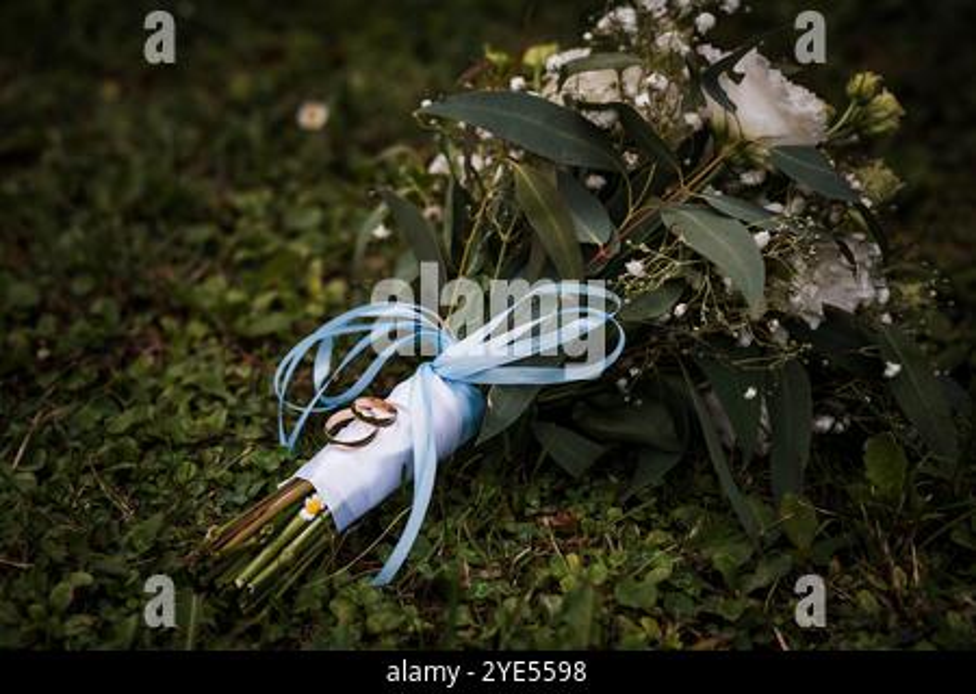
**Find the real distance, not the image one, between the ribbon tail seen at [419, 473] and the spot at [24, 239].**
40.4 cm

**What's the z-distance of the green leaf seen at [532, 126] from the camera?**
80.0 cm

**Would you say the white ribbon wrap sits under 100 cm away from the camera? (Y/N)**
Y

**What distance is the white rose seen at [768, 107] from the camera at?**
79.6 cm

